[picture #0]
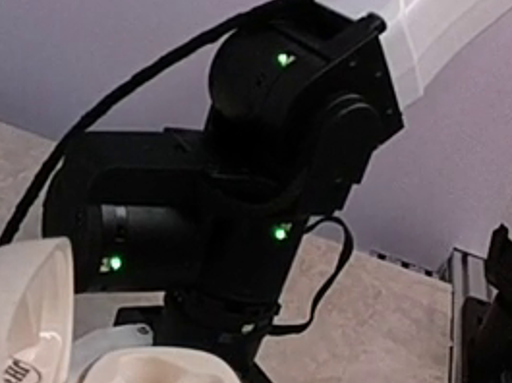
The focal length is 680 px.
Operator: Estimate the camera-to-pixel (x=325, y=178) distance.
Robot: 29.6 centimetres.
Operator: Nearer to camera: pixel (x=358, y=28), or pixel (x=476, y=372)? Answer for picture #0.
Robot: Pixel (x=358, y=28).
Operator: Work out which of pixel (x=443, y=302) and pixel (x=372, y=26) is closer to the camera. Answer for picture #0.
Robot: Pixel (x=372, y=26).
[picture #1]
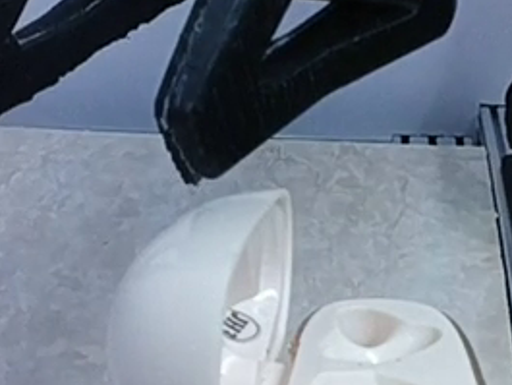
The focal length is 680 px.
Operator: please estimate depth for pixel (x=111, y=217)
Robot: 62.2 centimetres.
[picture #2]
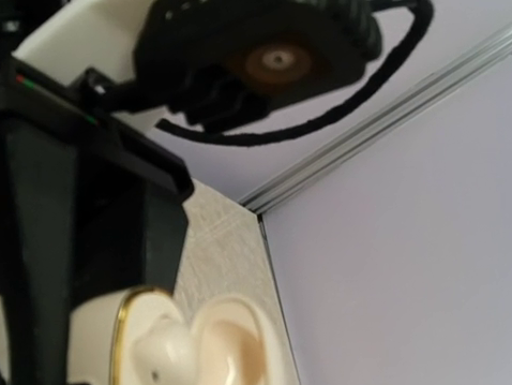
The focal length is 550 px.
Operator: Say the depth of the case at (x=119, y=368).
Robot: 9.9 centimetres.
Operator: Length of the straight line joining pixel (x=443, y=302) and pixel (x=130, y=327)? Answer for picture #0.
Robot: 43.0 centimetres.
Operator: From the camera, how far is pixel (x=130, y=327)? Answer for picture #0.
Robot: 36.5 centimetres.
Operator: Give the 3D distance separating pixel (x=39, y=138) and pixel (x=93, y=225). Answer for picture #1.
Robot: 19.6 centimetres.
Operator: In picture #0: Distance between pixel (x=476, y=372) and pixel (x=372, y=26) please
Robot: 40.5 centimetres.
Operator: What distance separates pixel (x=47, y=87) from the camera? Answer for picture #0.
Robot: 87.5 centimetres.
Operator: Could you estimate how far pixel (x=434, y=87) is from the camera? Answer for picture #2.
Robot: 85.8 centimetres.
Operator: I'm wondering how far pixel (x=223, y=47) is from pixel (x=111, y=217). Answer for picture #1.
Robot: 55.0 centimetres.
